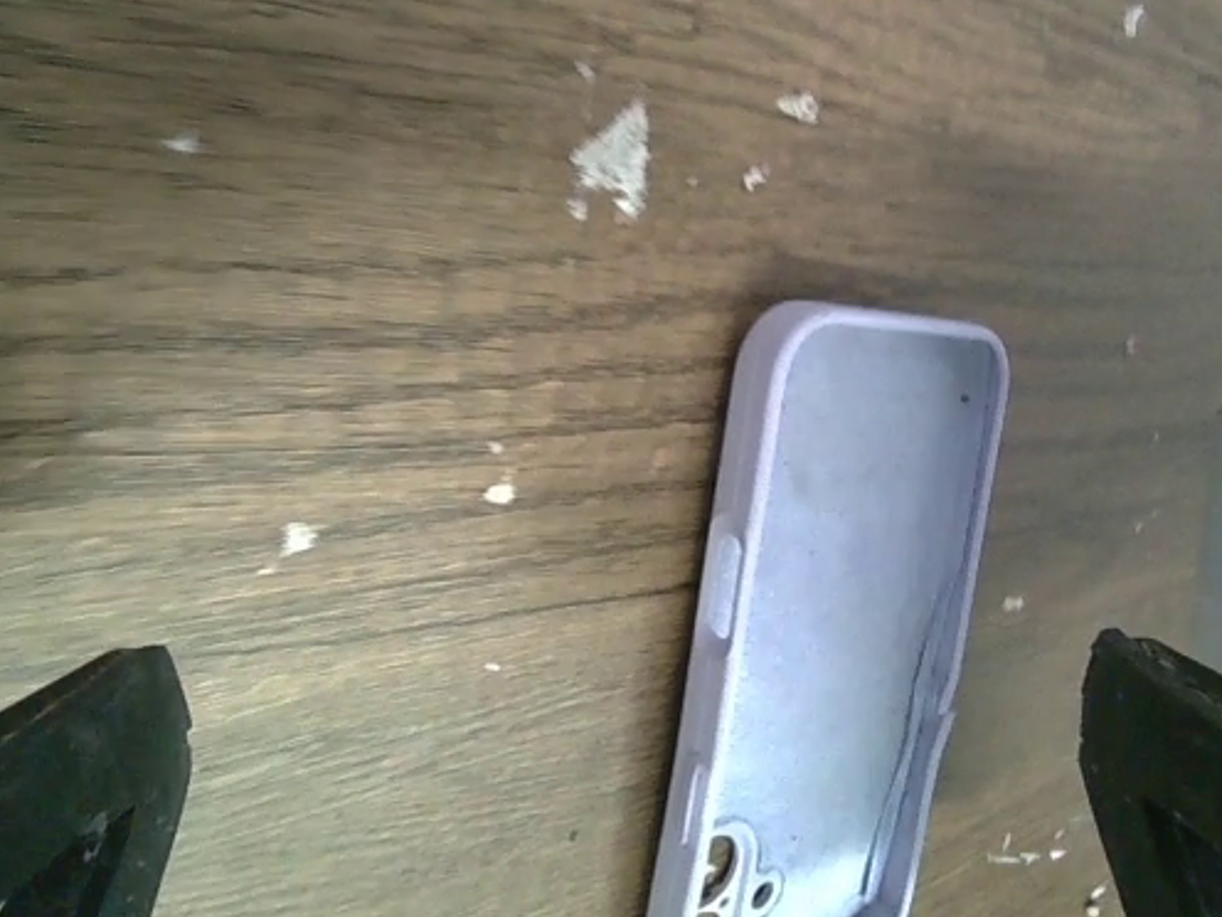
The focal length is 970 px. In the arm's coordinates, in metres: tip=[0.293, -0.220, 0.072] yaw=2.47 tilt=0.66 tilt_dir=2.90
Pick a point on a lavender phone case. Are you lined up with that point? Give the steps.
Lavender phone case: at (865, 415)
Spot straight below the gripper: (387, 519)
Gap right in the image ~ 0.101 m
Gap up in the image ~ 0.002 m
Image right, in the arm's axes = (cos(yaw), sin(yaw)) = (cos(2.47), sin(2.47)) = (-0.783, 0.622)
Image up, in the arm's axes = (-sin(yaw), cos(yaw)) = (-0.622, -0.783)
Move = gap right * image right + gap up * image up = 0.101 * (-0.783, 0.622) + 0.002 * (-0.622, -0.783) = (-0.080, 0.061) m
Goal = tip + move = (0.293, -0.220) + (-0.080, 0.061) = (0.213, -0.159) m
Distance to move = sqrt((-0.080)**2 + 0.061**2) = 0.101 m
Lined up (within 0.02 m)? 0.101 >= 0.02, so no
